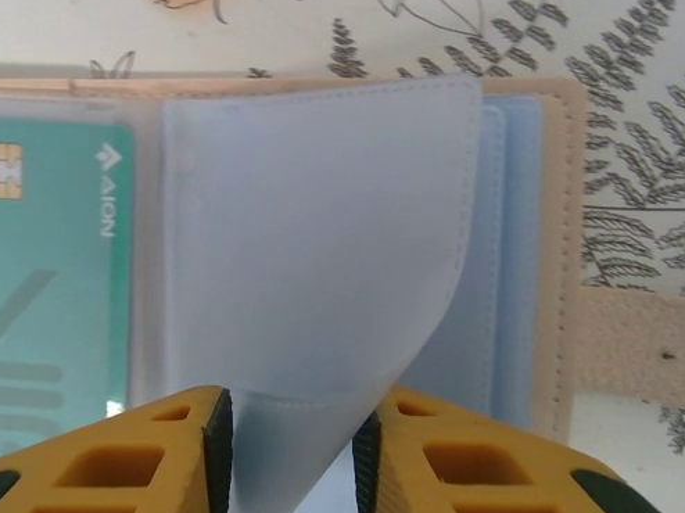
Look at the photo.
TCP advance needed to reach the teal credit card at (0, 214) (inches): 1.2
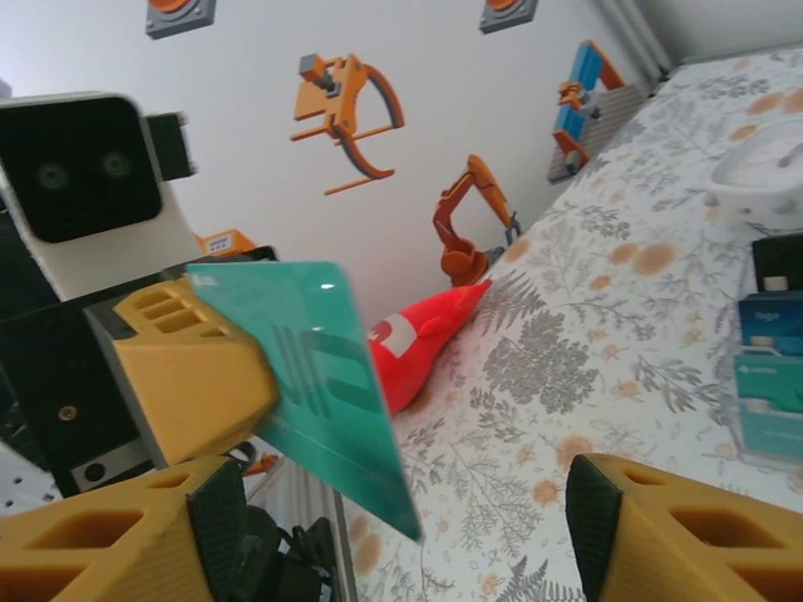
TCP advance needed to reach the teal credit card at (328, 423) (inches): 0.5
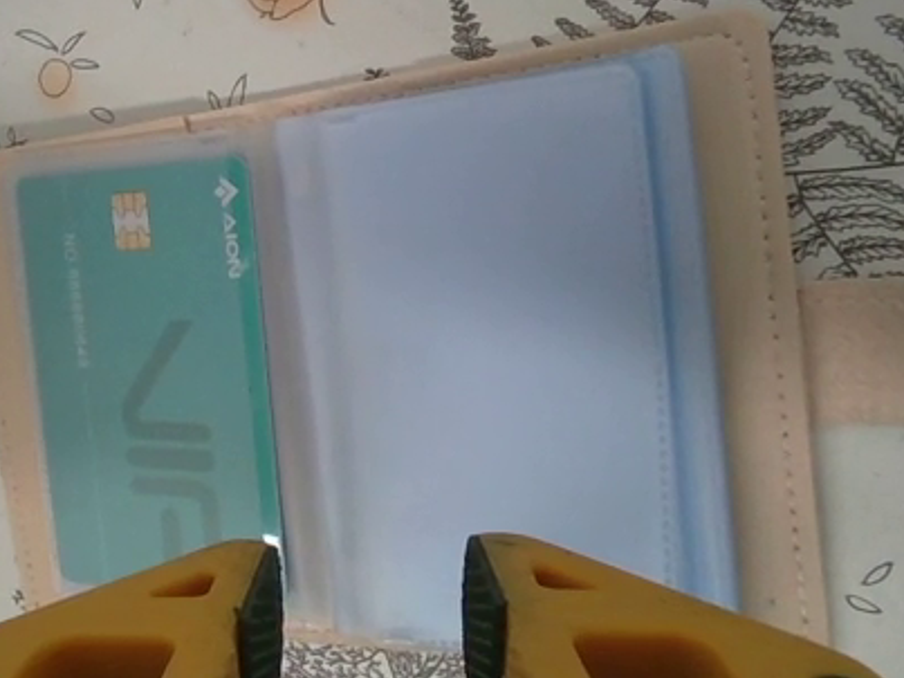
TCP advance needed to reach the teal credit card at (144, 272) (inches): 3.4
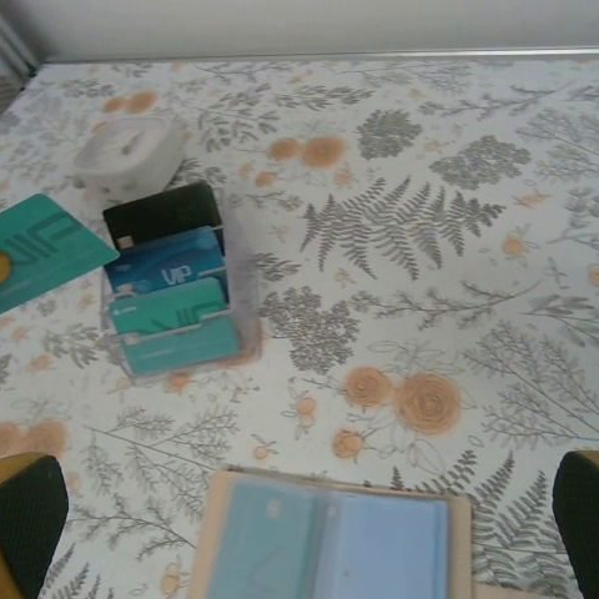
TCP advance needed to reach the teal credit card at (49, 246) (inches): 6.3
